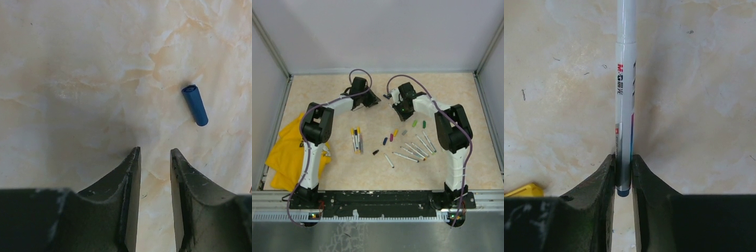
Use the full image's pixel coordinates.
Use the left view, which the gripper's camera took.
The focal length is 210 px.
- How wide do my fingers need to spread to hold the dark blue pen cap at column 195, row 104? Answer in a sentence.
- The width across the dark blue pen cap at column 195, row 104 works out to 12 millimeters.
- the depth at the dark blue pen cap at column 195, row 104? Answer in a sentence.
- The dark blue pen cap at column 195, row 104 lies at roughly 171 millimeters from the camera.
